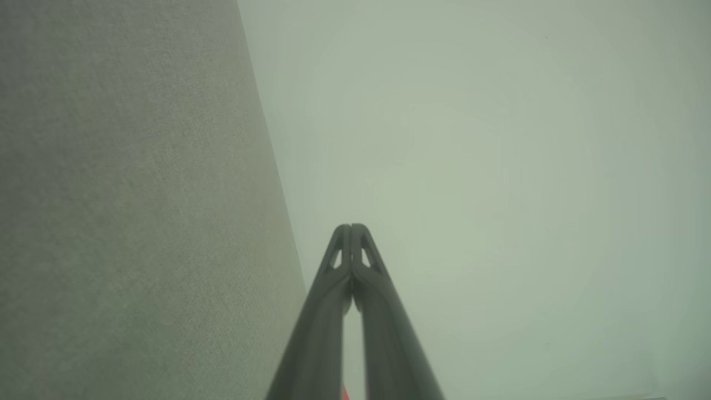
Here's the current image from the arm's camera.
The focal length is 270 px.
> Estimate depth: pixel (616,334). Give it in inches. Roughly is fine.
27 inches.
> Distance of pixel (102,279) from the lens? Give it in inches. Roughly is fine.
5 inches.
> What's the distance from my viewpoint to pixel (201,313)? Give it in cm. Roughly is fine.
21 centimetres.
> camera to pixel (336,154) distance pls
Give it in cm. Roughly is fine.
61 centimetres.
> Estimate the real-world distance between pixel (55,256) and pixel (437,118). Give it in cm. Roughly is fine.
59 centimetres.
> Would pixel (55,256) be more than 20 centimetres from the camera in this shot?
Nope.
